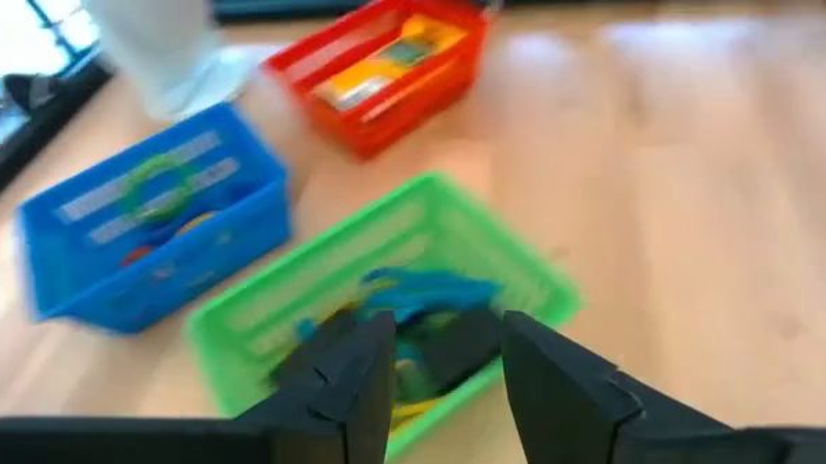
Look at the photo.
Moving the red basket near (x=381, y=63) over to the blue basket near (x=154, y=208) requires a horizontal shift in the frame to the left.
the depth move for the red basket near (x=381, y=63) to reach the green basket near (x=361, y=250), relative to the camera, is closer
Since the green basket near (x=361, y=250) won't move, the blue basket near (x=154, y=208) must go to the right in the image to meet it.
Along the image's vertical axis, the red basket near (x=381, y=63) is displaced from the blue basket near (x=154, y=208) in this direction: up.
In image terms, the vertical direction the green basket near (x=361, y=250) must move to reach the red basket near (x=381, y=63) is up.
